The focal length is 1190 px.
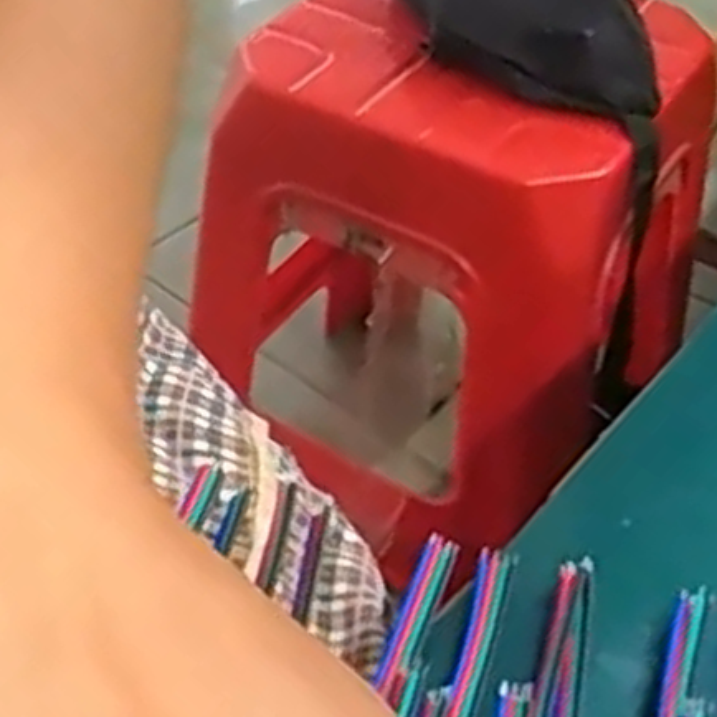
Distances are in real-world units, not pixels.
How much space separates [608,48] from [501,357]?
0.211 metres

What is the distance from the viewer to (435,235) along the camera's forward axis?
772 mm

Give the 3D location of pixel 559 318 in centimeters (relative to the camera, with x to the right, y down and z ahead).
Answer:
(12.5, -2.7, 75.6)

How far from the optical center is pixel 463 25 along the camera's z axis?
753 millimetres

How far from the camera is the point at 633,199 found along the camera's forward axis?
0.770m

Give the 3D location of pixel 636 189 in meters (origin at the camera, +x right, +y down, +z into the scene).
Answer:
(0.179, -0.110, 0.769)

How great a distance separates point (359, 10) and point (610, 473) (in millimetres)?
696

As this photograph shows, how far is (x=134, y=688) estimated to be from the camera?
0.125m

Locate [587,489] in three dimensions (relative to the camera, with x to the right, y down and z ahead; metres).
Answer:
(0.046, 0.026, 0.252)

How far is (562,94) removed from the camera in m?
0.760

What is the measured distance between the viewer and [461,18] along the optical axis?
0.755 meters

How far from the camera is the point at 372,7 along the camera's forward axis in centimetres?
88.4

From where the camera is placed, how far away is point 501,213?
0.739 metres

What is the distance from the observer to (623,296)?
0.809 m

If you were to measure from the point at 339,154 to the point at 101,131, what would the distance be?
1.945ft
